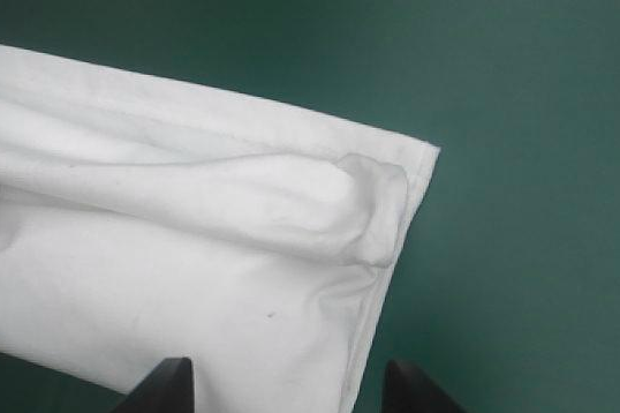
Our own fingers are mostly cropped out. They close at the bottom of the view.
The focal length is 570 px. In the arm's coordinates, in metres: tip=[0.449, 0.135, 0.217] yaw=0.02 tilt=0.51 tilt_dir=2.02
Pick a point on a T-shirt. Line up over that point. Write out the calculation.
T-shirt: pixel (145, 265)
Spot straight below the gripper: (342, 359)
Gap right in the picture ~ -0.088 m
Gap up in the picture ~ 0.036 m
Picture right, in the arm's axes = (cos(yaw), sin(yaw)) = (cos(0.02), sin(0.02)) = (1.000, 0.020)
Picture up, in the arm's axes = (-sin(yaw), cos(yaw)) = (-0.020, 1.000)
Move = gap right * picture right + gap up * picture up = -0.088 * (1.000, 0.020) + 0.036 * (-0.020, 1.000) = (-0.089, 0.034) m
Goal = tip + move = (0.449, 0.135) + (-0.089, 0.034) = (0.360, 0.169) m
Length of the move = sqrt((-0.089)**2 + 0.034**2) = 0.095 m
Lined up to begin with (within 0.02 m)? 0.095 >= 0.02, so no
